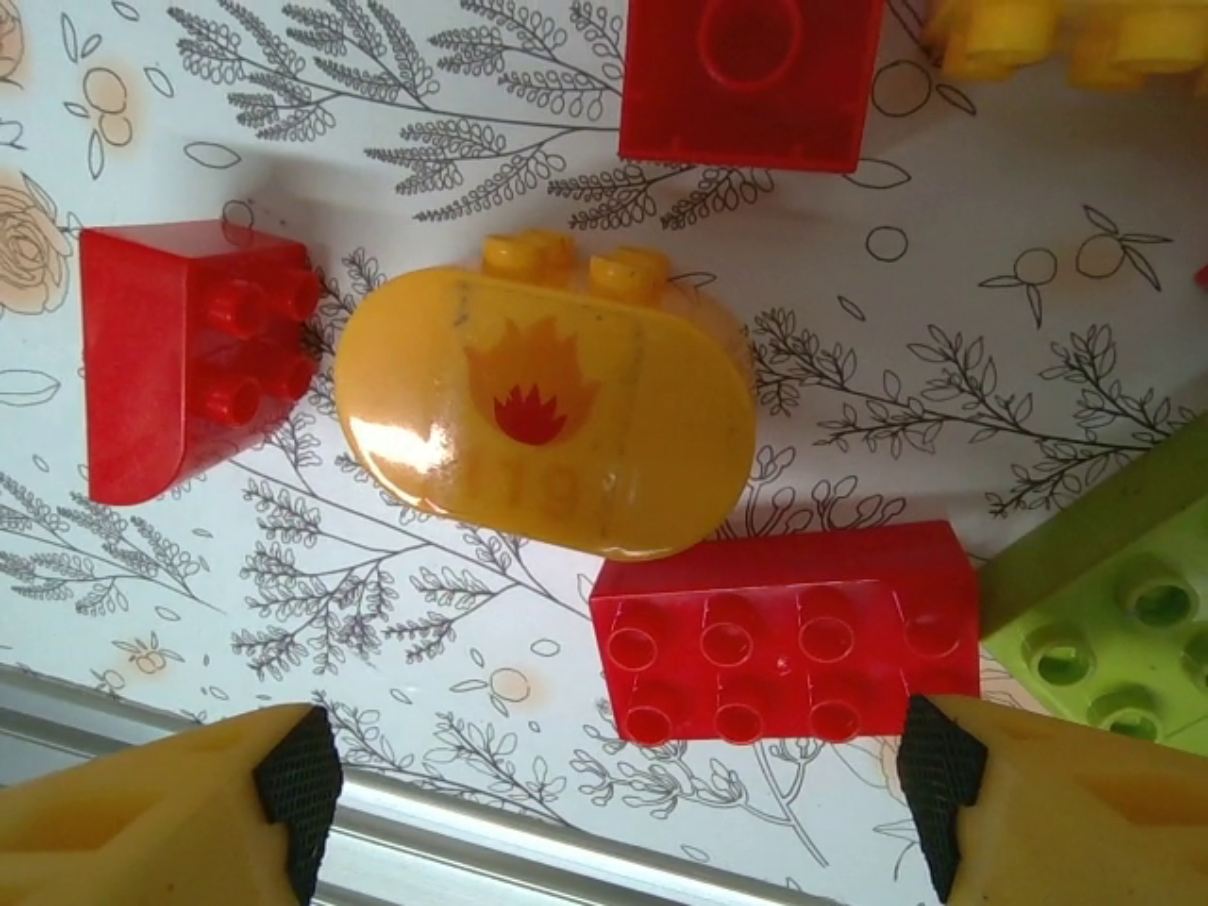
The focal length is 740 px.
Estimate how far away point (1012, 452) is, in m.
0.125
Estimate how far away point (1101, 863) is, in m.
0.058
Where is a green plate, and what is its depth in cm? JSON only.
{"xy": [1114, 604], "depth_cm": 11.1}
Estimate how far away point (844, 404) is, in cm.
12.8
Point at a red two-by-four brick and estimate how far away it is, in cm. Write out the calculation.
Location: (784, 633)
Edge pixels: (602, 657), (976, 623)
Apparent span = √((976 - 602)² + (657 - 623)²) = 376 px
Physical span ≈ 6.2 cm
Distance from the camera = focal length × physical span / apparent span = 740 × 6.2 / 376 = 12.2 cm
